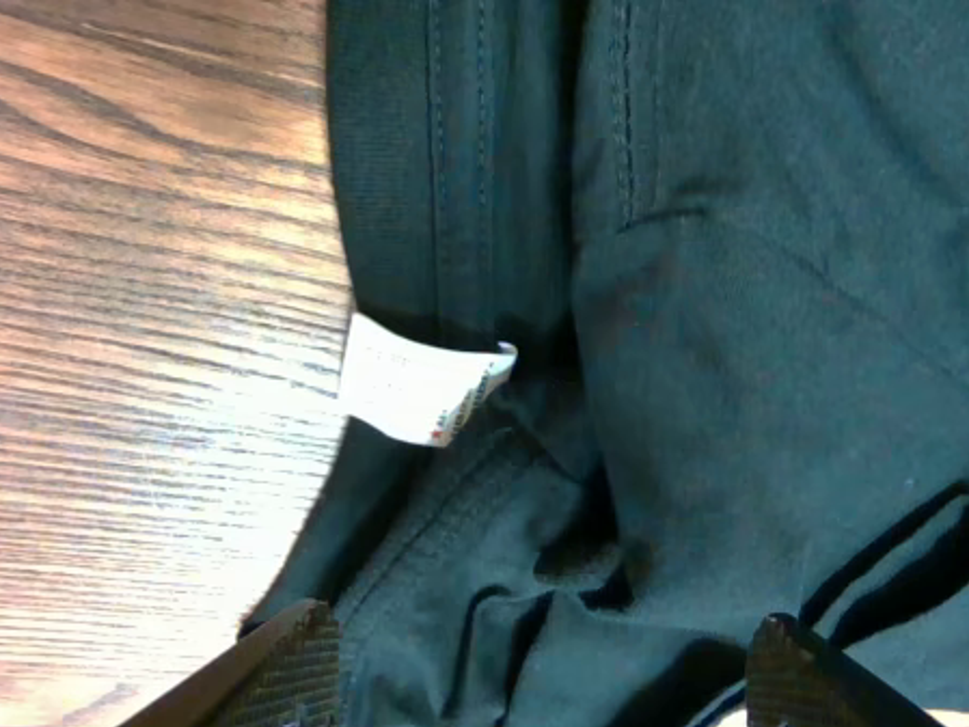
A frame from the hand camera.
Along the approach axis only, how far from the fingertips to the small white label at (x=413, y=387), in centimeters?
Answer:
About 6.2 cm.
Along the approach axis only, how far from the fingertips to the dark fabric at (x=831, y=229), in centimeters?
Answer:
About 7.1 cm.
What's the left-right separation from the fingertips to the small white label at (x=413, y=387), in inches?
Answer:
I'd say 1.1 in to the left.
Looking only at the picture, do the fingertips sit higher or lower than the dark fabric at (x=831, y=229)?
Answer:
The fingertips are lower in the picture.
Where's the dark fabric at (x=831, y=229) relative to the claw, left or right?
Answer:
Confirmed: right.
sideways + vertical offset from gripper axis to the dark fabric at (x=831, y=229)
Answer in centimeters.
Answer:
The gripper should go 5.8 cm to the right and 3.9 cm up.
